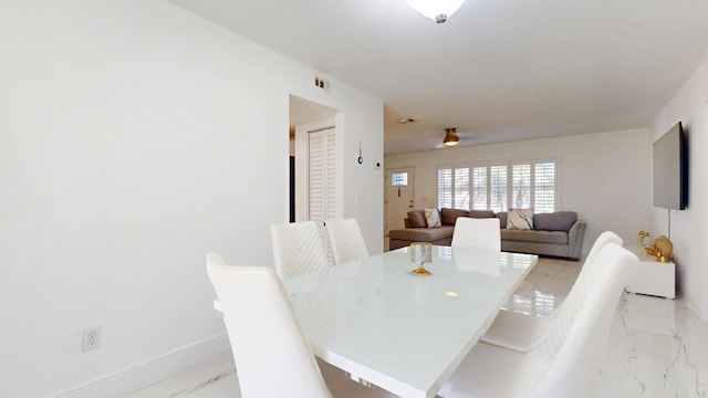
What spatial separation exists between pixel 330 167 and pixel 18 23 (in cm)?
240

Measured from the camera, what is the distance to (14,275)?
4.63 feet

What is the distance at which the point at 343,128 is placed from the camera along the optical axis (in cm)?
319

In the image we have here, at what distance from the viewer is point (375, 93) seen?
347cm

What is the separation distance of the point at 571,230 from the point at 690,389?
13.1 feet

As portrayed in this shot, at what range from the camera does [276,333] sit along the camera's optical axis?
2.43ft

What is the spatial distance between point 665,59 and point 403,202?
19.8 feet

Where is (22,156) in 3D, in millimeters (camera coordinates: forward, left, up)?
(1439, 1542, 198)

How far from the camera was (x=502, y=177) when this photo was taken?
21.9 ft

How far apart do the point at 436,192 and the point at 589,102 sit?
4111 mm

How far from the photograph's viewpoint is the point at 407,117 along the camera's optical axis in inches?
177

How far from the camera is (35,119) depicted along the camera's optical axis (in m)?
1.47

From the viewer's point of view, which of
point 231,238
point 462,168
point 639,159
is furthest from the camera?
point 462,168

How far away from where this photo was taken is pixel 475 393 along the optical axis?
1.00 m

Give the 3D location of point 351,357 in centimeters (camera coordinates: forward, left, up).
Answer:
(79, 1, -41)

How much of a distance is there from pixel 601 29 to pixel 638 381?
226 centimetres

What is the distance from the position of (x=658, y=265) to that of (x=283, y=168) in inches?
160

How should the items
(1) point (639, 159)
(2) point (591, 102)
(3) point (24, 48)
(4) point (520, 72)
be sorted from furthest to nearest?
(1) point (639, 159) > (2) point (591, 102) > (4) point (520, 72) > (3) point (24, 48)

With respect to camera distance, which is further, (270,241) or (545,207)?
(545,207)

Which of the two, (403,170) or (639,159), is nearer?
(639,159)

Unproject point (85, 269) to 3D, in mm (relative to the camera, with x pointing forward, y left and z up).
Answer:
(1611, 1398, -366)

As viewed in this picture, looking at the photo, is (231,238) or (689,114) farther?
(689,114)

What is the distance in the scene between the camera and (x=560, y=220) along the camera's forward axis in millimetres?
5641
